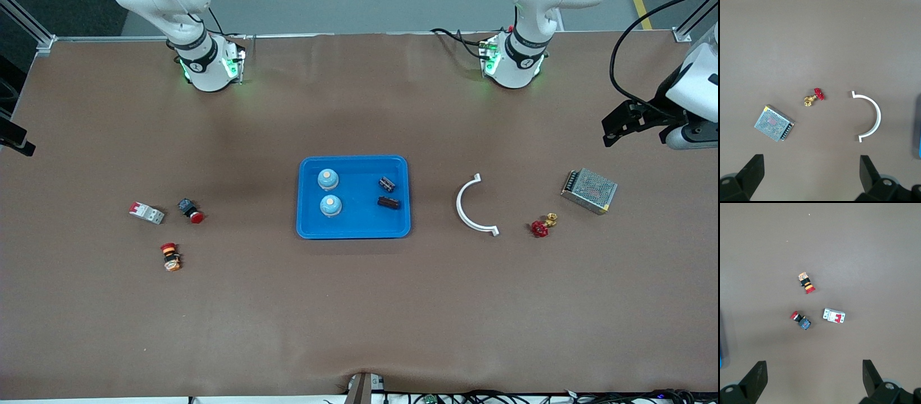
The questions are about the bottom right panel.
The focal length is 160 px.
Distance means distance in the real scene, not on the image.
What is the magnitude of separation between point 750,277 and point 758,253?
9.8 centimetres

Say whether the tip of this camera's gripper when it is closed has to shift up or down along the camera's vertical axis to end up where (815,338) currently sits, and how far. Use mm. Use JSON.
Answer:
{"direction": "down", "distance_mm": 80}

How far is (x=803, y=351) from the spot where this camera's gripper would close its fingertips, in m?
0.524

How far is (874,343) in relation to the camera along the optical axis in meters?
0.657

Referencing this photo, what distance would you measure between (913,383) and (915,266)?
490mm

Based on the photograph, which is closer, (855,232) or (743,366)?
(855,232)

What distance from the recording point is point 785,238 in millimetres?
614

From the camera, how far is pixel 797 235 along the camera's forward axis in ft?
2.007

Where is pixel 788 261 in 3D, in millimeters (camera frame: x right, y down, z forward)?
(-121, -161, 623)

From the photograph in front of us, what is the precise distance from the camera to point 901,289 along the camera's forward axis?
0.630m

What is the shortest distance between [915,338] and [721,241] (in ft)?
2.805

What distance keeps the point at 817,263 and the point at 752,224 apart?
284mm

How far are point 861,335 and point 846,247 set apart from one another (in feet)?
1.154

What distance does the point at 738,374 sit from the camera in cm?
68.1

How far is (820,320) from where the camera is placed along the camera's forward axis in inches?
25.56

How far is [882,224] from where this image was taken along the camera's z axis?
602mm

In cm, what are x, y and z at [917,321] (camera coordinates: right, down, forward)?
(39.7, 7.4, 64.4)

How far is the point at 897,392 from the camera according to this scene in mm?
97

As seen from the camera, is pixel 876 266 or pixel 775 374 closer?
pixel 876 266

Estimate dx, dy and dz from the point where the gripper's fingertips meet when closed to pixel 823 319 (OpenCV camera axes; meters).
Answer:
(0.017, 0.004, 0.485)

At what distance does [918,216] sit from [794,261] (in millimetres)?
499

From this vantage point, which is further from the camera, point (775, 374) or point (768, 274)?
point (775, 374)

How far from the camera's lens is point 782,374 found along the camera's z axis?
0.678m

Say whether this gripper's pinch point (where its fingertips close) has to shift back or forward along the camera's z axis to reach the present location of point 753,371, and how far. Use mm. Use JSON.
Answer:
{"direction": "back", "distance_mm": 35}

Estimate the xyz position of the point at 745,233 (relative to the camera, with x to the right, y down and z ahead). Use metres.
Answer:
(-0.281, -0.262, 0.614)
